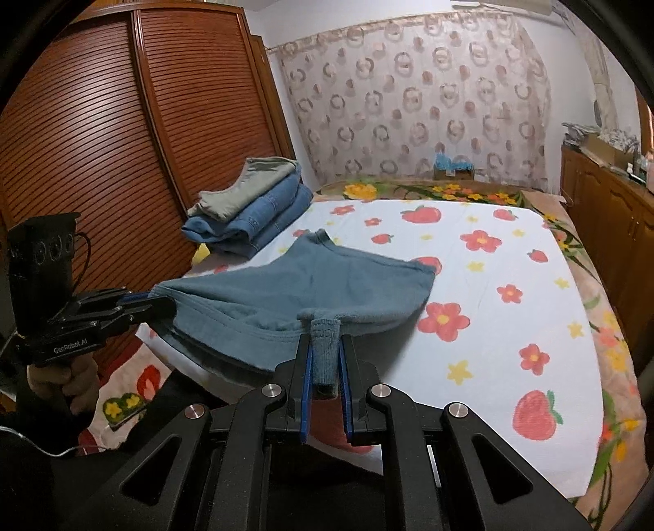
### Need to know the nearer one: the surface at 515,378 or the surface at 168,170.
the surface at 515,378

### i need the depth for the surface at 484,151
about 158 centimetres

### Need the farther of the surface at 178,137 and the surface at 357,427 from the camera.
the surface at 178,137

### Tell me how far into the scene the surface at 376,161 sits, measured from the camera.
about 207 centimetres

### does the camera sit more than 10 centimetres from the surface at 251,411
no

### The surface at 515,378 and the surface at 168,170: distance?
about 106 centimetres

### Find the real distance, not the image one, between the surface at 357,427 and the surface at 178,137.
about 107 centimetres

